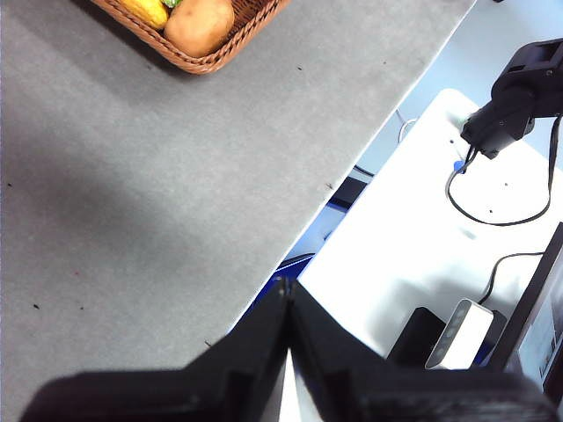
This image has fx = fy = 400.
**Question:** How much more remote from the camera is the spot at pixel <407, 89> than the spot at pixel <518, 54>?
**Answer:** 0.117 m.

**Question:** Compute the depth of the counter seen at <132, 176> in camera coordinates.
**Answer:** 0.420 m.

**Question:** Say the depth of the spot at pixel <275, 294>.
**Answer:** 0.116 m.

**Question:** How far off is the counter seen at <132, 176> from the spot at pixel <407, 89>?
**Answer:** 0.373 m.

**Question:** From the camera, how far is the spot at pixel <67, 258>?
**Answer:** 0.381 m.

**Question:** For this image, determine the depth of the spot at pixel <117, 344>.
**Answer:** 0.370 m.

